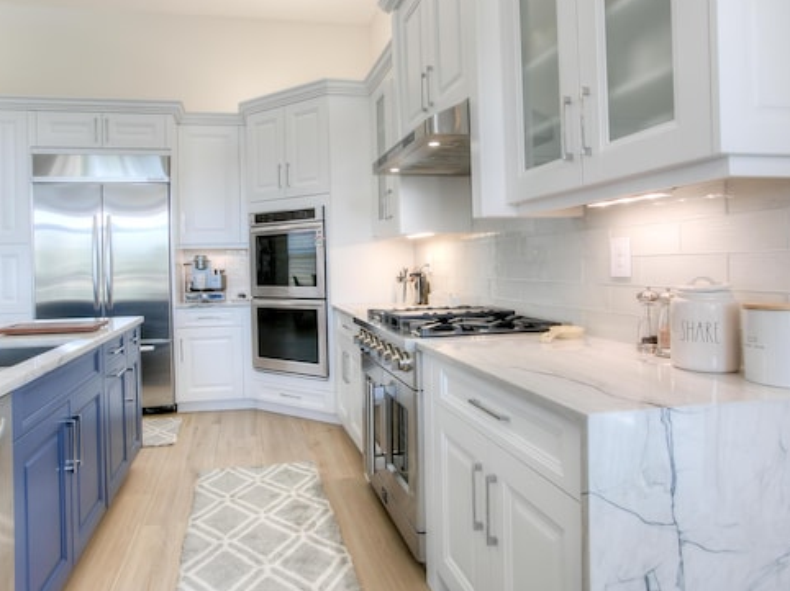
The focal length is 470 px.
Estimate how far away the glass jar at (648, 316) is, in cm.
143.1
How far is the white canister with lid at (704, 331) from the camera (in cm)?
114.1
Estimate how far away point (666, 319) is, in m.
1.343
